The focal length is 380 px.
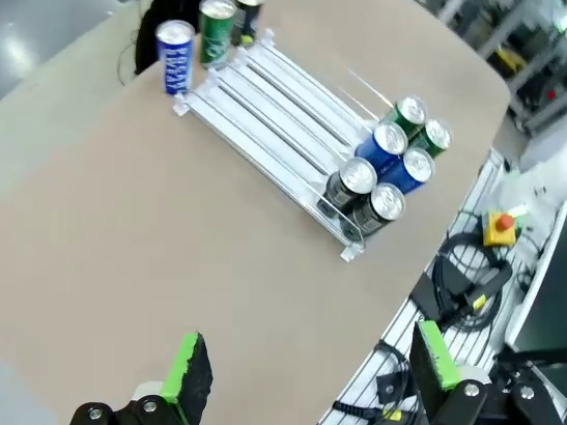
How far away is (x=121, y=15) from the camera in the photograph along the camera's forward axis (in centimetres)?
170.6

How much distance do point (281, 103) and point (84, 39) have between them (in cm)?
156.7

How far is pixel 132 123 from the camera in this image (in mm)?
573

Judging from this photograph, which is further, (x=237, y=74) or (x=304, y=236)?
(x=237, y=74)

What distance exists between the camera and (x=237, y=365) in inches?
19.62

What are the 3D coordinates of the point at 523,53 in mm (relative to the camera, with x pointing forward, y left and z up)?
(2001, -1607, 1089)

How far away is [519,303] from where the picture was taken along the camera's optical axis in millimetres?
813

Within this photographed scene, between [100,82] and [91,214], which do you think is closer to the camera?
[91,214]

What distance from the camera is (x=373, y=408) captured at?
643 mm

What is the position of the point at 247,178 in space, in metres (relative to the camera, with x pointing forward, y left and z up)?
(0.589, 0.057, 0.053)

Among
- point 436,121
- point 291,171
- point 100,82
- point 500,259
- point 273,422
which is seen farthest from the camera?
point 100,82

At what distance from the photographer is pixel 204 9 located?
517 mm

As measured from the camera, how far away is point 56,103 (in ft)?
4.81

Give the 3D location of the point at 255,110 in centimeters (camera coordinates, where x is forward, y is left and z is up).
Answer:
(62.7, 4.8, 17.5)

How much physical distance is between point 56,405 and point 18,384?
0.99 metres

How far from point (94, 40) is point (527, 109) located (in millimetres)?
2596

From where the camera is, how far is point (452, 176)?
69.6 centimetres

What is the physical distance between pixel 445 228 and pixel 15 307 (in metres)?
0.74

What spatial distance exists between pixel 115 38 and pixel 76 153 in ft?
4.80

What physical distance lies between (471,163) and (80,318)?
77.4 centimetres

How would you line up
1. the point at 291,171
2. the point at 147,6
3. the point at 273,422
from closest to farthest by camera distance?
the point at 273,422 → the point at 291,171 → the point at 147,6

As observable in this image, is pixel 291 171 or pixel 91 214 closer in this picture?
pixel 91 214

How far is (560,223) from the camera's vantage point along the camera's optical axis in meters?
0.85
